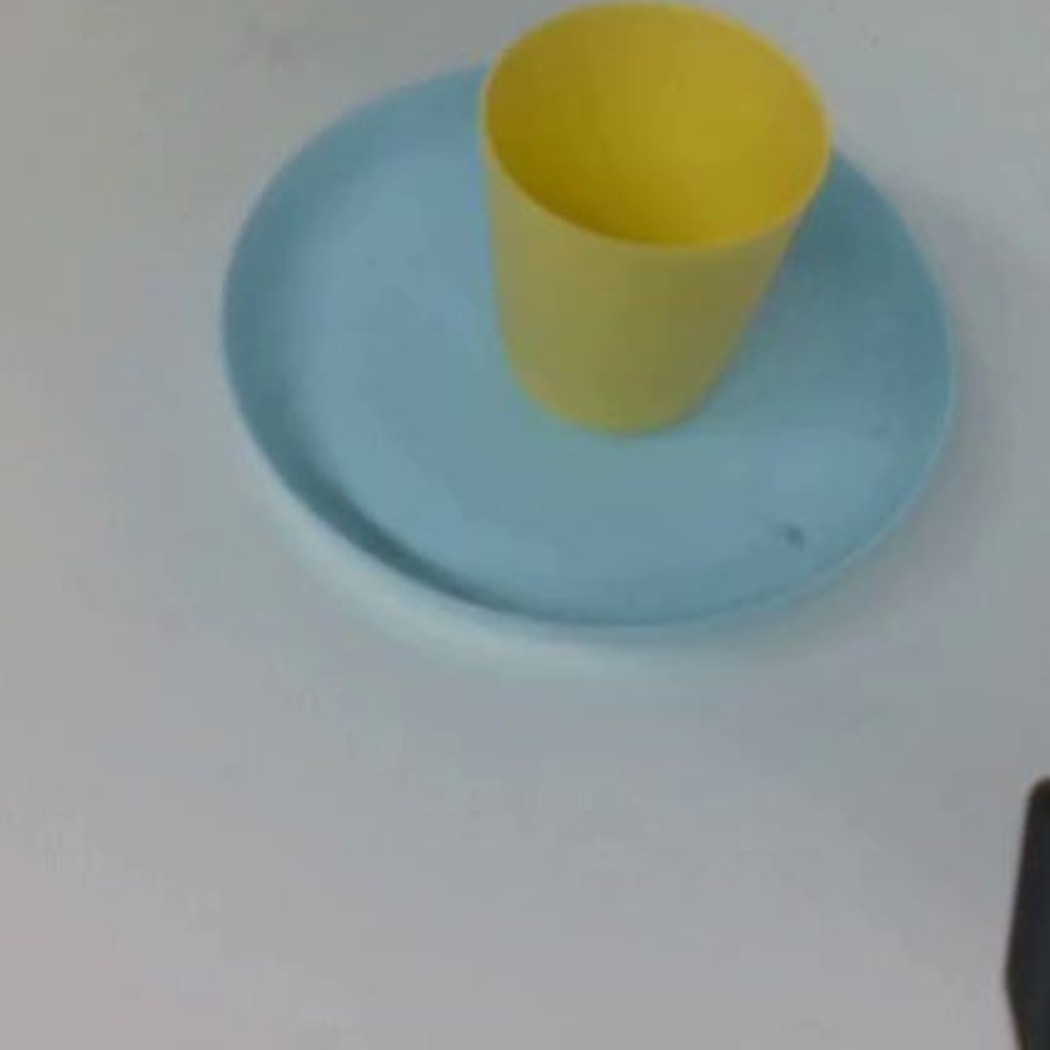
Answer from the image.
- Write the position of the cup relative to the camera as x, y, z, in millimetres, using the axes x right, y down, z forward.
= (30, -75, 344)
